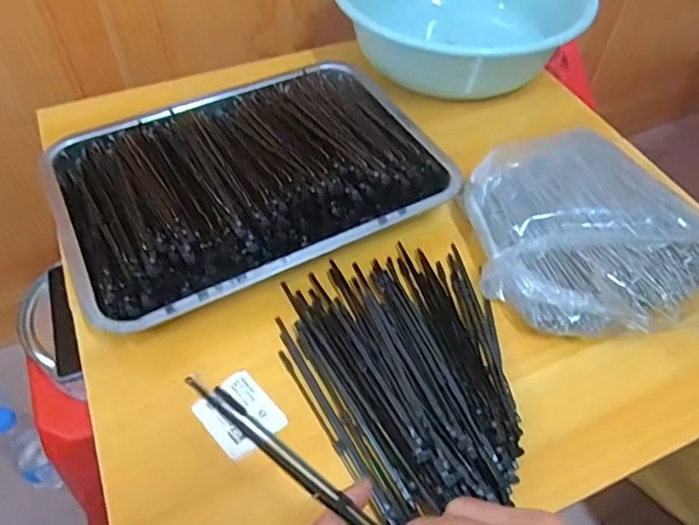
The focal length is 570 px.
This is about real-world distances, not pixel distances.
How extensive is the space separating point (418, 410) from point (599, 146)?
34.4cm

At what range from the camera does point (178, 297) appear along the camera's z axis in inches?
17.91

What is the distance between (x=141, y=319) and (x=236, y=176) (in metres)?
0.149

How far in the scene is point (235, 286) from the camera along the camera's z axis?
47.3 centimetres

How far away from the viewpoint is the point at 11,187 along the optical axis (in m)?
0.805

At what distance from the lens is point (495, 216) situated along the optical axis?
0.512 m

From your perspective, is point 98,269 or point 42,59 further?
point 42,59

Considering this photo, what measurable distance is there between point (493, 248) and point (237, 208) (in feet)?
0.734

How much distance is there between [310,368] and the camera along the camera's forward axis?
450 mm

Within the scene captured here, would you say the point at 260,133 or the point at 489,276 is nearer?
the point at 489,276

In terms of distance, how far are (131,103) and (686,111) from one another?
4.182 feet

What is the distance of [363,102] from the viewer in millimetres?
596

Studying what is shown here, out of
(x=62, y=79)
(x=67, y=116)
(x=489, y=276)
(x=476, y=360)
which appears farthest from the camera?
(x=62, y=79)

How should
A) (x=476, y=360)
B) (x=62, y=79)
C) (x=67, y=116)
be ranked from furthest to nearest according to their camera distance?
(x=62, y=79), (x=67, y=116), (x=476, y=360)

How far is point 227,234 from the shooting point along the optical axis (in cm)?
45.6

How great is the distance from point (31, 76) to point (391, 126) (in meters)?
0.468

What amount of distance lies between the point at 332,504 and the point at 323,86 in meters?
0.444

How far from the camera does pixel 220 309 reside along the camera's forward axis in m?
0.488

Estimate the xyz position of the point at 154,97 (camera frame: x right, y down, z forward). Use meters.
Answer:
(-0.236, -0.199, 0.682)

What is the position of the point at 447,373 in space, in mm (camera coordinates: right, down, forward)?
(75, 85, 435)

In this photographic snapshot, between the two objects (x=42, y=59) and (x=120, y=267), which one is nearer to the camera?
(x=120, y=267)

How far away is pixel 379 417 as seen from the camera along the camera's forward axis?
0.411 m

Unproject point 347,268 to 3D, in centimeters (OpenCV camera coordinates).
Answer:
(-0.2, 0.6, 51.1)
